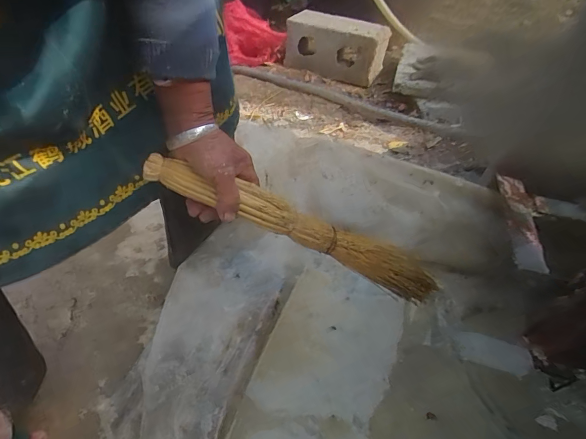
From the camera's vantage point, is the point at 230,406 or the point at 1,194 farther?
the point at 230,406

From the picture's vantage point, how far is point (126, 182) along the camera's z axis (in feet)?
1.51

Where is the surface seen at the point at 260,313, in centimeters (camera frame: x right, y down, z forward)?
(-6.4, 18.2, 73.4)

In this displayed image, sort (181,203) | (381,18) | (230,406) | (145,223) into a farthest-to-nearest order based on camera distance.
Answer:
(381,18) > (145,223) > (181,203) > (230,406)

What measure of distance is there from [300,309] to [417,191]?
0.37 m

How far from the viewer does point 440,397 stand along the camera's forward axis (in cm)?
67.4

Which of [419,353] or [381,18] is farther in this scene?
[381,18]

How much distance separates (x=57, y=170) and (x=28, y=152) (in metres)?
0.04

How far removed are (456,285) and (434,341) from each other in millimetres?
158

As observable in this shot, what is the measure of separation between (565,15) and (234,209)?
1.94 m

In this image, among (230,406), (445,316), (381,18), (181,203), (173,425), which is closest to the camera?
(173,425)

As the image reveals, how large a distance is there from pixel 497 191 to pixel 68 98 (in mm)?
765

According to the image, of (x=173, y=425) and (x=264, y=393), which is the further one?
(x=264, y=393)

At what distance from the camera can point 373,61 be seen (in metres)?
1.43

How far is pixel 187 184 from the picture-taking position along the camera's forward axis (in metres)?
0.41

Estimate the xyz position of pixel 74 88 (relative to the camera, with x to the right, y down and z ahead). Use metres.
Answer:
(-0.213, -0.127, 0.360)

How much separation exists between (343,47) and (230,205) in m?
1.25

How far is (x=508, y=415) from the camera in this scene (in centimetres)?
64.4

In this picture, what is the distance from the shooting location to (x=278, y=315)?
0.76 m

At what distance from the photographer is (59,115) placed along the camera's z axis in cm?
36.4

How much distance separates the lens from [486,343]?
2.625 ft

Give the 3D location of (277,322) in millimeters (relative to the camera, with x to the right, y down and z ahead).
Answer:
(-32, 205, 749)

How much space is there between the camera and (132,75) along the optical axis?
0.42 meters
